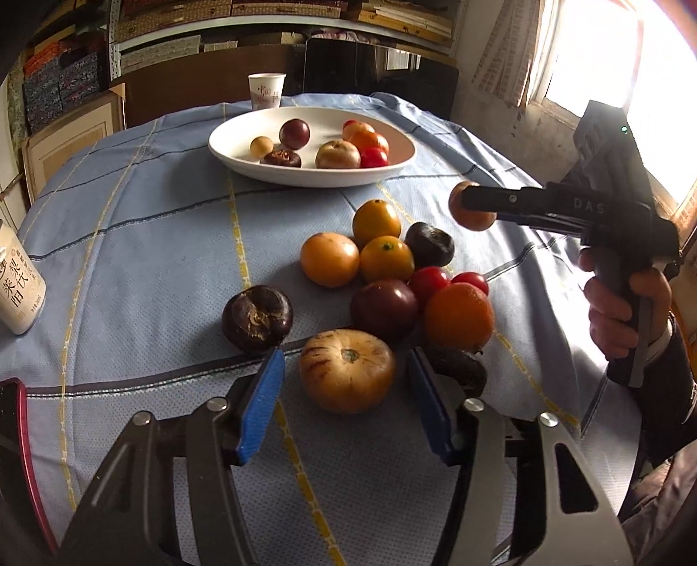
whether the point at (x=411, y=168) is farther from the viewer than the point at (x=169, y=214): yes
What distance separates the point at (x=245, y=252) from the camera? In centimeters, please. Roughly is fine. 19 centimeters
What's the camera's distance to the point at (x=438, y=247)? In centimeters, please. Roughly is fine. 20 centimeters
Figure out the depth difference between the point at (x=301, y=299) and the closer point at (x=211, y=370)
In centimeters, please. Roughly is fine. 4 centimeters
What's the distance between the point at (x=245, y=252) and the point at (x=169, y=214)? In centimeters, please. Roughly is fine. 10 centimeters
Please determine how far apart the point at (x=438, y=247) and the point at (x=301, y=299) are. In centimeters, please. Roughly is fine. 11 centimeters
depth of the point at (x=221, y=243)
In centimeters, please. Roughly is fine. 19 centimeters
